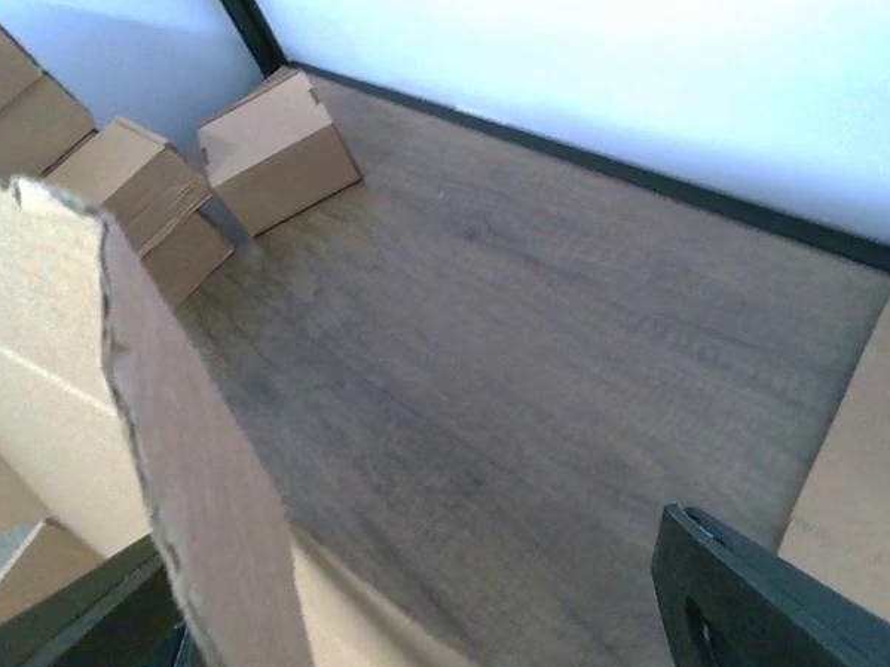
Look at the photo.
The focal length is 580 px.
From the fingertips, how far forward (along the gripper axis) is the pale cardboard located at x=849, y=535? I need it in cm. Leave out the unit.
12.5
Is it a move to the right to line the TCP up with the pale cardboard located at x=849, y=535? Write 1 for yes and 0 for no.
1
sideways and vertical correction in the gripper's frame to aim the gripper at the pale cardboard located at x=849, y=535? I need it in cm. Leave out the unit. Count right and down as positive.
18.3, 12.1
